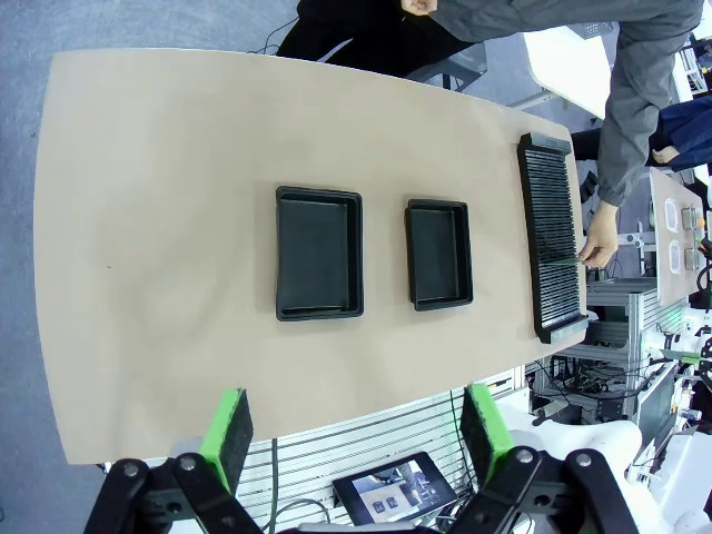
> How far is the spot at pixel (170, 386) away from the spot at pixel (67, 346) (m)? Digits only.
0.157
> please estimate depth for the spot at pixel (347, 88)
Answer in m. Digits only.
0.636
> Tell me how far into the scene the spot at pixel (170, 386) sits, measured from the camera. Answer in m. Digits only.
0.499
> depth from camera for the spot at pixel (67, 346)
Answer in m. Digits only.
0.429
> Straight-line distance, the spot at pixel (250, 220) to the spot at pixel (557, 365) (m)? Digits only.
2.101
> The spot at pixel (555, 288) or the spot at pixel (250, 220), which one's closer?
spot at pixel (250, 220)
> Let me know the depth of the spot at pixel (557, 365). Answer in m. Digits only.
2.077
